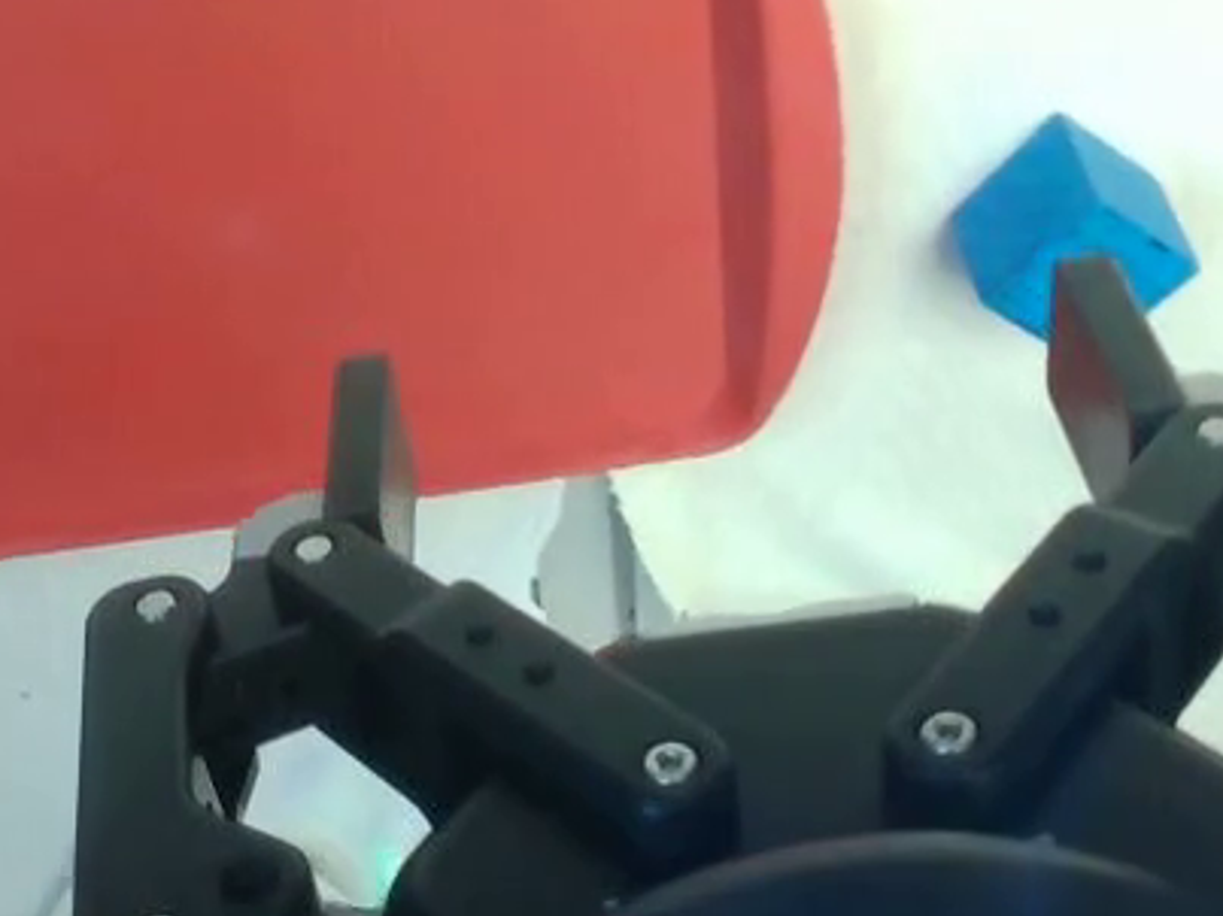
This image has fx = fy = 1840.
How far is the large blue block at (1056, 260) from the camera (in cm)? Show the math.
Actual span ~ 6.9 cm
Edges: (1004, 313), (1146, 171)
Span in the image = sqrt((1146 - 1004)**2 + (313 - 171)**2) = 201 px
Depth = focal length * actual span / span in the image = 1840 * 6.9 / 201 = 63.2 cm
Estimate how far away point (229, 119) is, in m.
0.589
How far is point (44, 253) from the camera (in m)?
0.624
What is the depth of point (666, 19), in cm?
57.1
